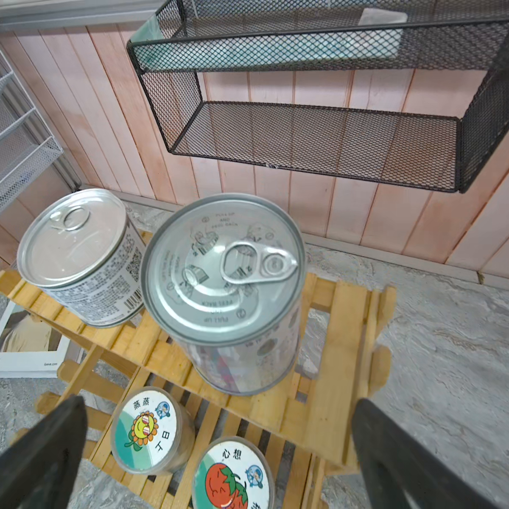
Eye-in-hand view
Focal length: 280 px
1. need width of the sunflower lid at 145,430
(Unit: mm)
About 84 mm, judging by the image.
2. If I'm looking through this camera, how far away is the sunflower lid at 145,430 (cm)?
That's 33 cm.
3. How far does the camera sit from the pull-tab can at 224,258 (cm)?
The depth is 13 cm.
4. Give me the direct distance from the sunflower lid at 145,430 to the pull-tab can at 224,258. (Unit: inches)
approx 12 in
